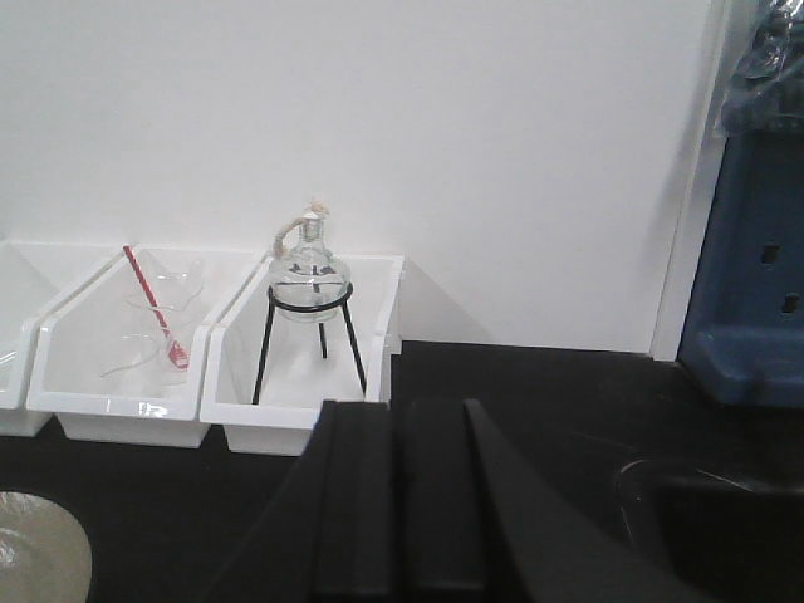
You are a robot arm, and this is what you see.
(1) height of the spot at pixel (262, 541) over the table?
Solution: 34.8 centimeters.
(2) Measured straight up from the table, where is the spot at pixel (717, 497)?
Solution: 0.0 centimeters.
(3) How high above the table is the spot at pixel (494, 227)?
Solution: 14.7 centimeters.
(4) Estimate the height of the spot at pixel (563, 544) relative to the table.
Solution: 35.0 centimeters.
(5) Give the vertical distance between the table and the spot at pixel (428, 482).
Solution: 34.1 centimeters.
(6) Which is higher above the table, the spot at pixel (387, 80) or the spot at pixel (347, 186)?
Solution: The spot at pixel (387, 80).
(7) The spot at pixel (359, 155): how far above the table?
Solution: 22.4 centimeters.
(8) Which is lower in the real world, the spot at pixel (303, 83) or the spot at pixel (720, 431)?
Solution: The spot at pixel (720, 431).
